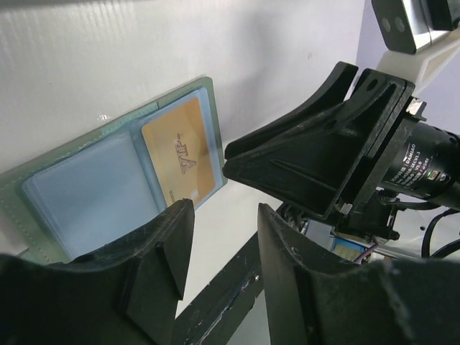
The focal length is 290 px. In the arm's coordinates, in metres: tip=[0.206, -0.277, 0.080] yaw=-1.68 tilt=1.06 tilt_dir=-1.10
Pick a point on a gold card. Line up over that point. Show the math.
Gold card: pixel (175, 136)
Spot straight below the gripper: (134, 170)
Error right in the image ≈ 0.037 m
Error up in the image ≈ 0.014 m
Image right, in the arm's axes = (cos(yaw), sin(yaw)) = (cos(-1.68), sin(-1.68)) = (-0.109, -0.994)
Image up, in the arm's axes = (-sin(yaw), cos(yaw)) = (0.994, -0.109)
Move = error right × image right + error up × image up = 0.037 × (-0.109, -0.994) + 0.014 × (0.994, -0.109) = (0.010, -0.038) m
Goal = tip + move = (0.206, -0.277) + (0.010, -0.038) = (0.216, -0.315) m
Distance to move = √(0.010² + (-0.038)²) = 0.039 m
Lined up before moving (within 0.02 m)? 0.039 ≥ 0.02, so no
